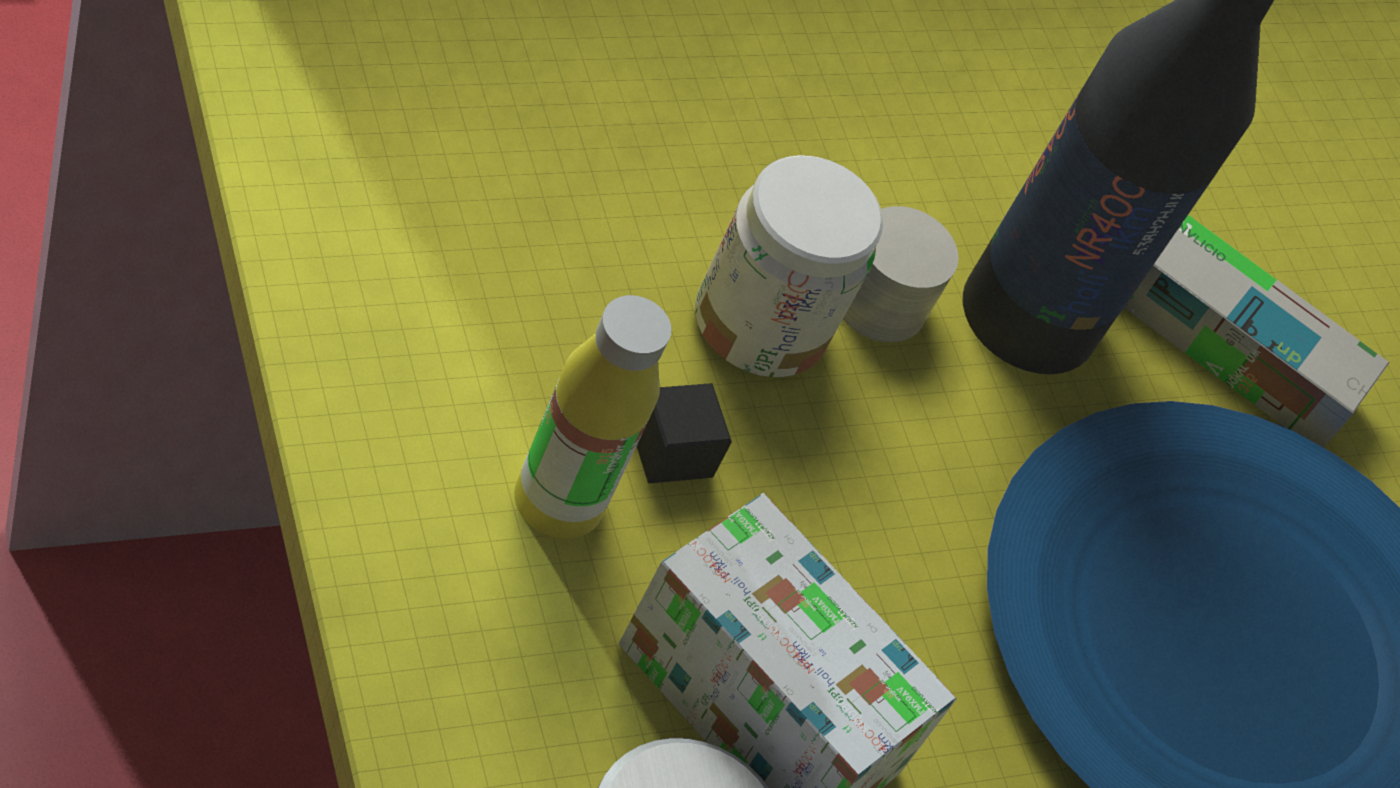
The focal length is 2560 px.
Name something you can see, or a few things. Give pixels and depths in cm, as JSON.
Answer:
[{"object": "jar", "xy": [789, 266], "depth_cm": 119.9}]

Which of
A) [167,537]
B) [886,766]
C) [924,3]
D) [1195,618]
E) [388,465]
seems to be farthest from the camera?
[167,537]

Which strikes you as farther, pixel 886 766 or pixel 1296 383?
pixel 1296 383

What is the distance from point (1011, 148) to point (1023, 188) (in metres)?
0.138

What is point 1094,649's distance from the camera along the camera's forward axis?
122.4 centimetres

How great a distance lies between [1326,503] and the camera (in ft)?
4.299

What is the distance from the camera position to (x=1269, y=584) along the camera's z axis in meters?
1.278

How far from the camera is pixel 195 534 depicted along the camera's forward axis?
6.749 ft

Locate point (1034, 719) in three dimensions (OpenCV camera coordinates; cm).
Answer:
(15.4, 15.0, 117.8)

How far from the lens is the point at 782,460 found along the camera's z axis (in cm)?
124.2

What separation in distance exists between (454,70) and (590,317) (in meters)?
0.164

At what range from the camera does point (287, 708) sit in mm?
1992

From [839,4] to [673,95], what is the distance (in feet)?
0.439

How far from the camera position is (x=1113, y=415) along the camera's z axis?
4.260 ft

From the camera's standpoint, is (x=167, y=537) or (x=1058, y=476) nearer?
(x=1058, y=476)

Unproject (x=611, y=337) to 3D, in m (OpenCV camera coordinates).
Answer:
(-0.037, -0.024, 1.075)

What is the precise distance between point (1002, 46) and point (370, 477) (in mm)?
490

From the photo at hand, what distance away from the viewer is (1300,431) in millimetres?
1342
